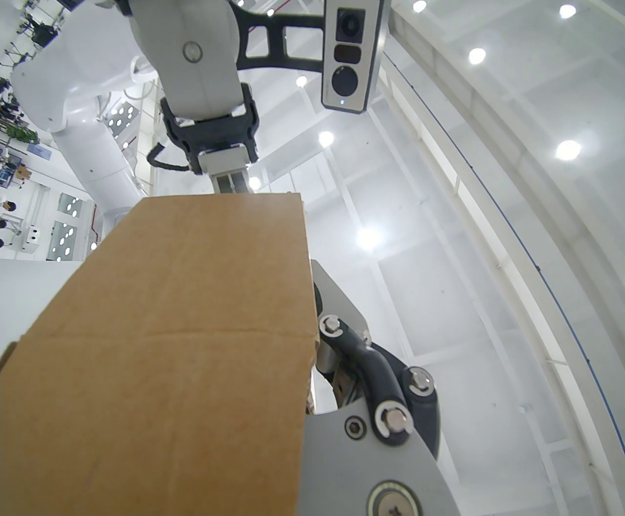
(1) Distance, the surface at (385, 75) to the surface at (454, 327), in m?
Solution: 5.892m.
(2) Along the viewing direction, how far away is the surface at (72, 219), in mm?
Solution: 6031mm.
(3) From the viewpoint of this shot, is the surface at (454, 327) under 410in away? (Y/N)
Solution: Y.
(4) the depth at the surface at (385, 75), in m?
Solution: 5.241m.
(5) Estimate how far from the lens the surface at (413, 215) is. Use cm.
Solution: 532.6cm.
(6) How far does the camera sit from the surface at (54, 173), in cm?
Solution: 571.6cm.
